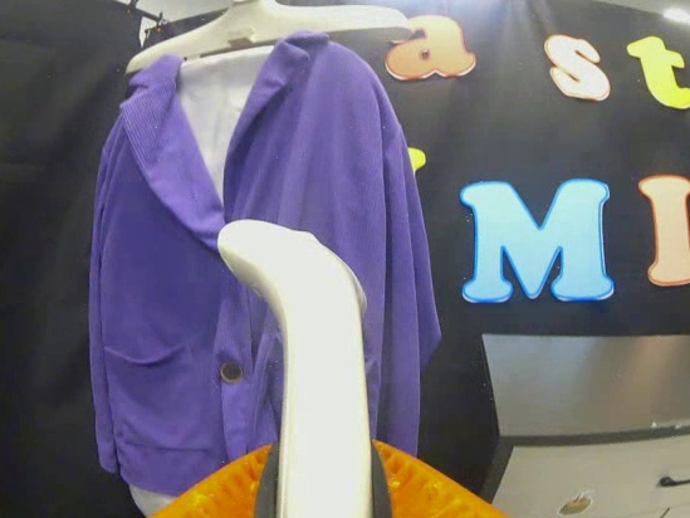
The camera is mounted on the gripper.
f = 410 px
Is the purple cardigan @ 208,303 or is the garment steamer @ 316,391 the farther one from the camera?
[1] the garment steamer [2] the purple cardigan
[2] the purple cardigan
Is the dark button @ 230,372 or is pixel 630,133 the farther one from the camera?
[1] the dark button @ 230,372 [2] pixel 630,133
[2] pixel 630,133
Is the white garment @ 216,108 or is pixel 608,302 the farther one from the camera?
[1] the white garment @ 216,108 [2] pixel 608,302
[2] pixel 608,302
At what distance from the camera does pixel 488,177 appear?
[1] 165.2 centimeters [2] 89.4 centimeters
[2] 89.4 centimeters
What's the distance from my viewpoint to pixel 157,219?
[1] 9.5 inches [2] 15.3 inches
[2] 15.3 inches
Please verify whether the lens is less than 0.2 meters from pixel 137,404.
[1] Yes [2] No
[2] No
